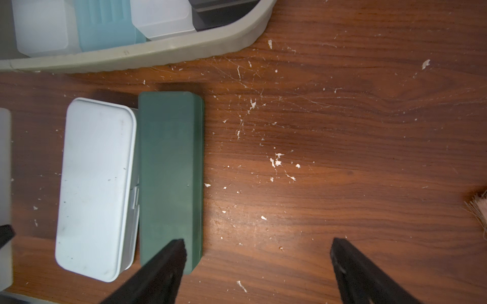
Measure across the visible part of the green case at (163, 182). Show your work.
True size ≈ 7.4 cm
Edges: (139, 182), (202, 183)
Apparent size = √((202 − 139)² + (183 − 182)²) = 63 px
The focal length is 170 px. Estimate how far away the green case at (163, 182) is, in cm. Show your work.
Depth = focal length × true size ÷ apparent size = 170 × 7.4 ÷ 63 = 20.0 cm
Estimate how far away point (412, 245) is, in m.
0.192
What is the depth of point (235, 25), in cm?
14.3
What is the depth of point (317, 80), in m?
0.197
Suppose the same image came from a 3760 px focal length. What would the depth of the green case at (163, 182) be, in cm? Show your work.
Depth = focal length × true size ÷ apparent size = 3760 × 7.4 ÷ 63 = 441.7 cm
